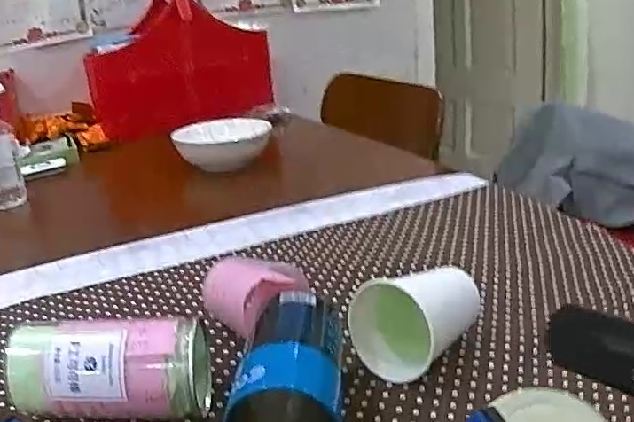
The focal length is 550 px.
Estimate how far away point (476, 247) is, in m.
0.551
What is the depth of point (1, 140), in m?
0.820
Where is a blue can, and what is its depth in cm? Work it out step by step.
Position in the image: (285, 398)
Opposite edges: (234, 383), (341, 382)
Size in the image = √((341 − 234)² + (383 − 382)²) = 107 px
Real size ≈ 6.2 cm
Distance from the camera = focal length × real size ÷ size in the image = 550 × 6.2 ÷ 107 = 31.9 cm
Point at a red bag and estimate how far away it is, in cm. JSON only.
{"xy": [186, 66], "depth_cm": 116.1}
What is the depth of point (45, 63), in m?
1.225
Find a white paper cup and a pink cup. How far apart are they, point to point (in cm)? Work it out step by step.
White paper cup: pixel (403, 322), depth ≈ 39.1 cm
Pink cup: pixel (240, 285), depth ≈ 41.5 cm
Difference across the image ≈ 12.4 cm
Depth difference = 41.5 − 39.1 = 2.4 cm
Distance = √(difference across the image² + depth difference²) = √(12.4² + 2.4²) = 12.6 cm
